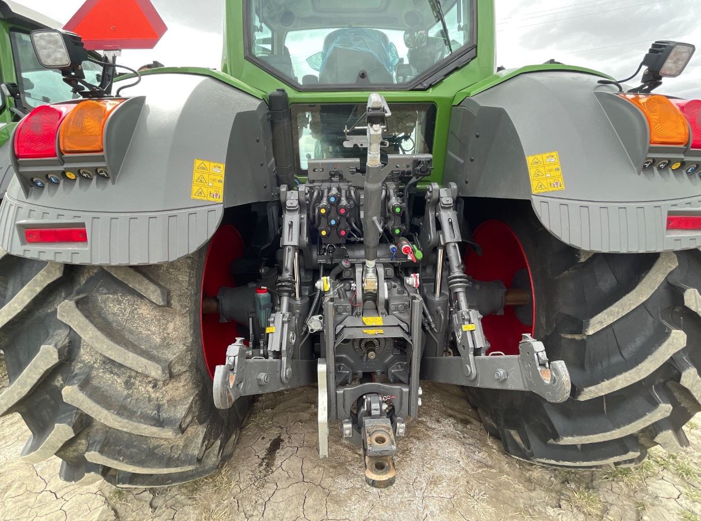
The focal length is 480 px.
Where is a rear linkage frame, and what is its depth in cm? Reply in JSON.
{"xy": [375, 315], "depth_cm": 153.9}
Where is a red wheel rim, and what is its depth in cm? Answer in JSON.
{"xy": [211, 287], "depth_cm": 212.7}
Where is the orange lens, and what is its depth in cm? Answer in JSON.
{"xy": [662, 118], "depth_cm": 122.5}
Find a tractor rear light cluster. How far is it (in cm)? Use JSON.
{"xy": [64, 141], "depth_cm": 118.0}
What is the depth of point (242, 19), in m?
1.806
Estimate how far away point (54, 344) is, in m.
1.253
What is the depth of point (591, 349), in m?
1.395
